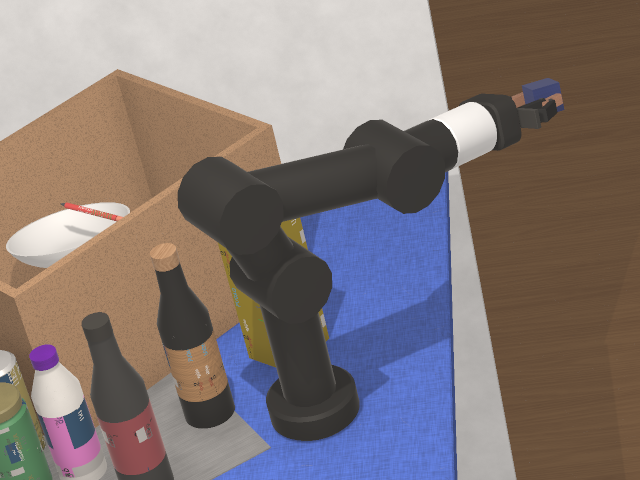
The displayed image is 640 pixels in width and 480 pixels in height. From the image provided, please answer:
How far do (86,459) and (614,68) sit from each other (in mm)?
2475

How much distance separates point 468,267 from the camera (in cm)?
279.7

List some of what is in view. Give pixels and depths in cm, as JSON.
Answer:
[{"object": "bowl", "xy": [60, 234], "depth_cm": 246.3}]

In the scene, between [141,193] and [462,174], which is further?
[462,174]

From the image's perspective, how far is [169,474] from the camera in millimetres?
2162

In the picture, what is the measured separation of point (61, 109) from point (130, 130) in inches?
4.83

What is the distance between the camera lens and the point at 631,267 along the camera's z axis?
3.754 metres

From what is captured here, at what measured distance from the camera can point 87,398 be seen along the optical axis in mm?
2261

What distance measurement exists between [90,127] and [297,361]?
543 mm

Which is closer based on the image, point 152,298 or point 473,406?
point 152,298

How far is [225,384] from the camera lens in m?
2.232

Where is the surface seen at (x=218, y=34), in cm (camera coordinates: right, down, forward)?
(-13.6, -27.5, 259.8)

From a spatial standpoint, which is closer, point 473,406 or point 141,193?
point 141,193

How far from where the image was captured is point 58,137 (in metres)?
2.491

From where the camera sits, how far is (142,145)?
257.6 centimetres

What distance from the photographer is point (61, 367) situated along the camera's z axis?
7.013 ft

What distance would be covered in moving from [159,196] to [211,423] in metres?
0.270

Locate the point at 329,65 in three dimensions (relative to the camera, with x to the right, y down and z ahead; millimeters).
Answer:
(13, -235, 2618)
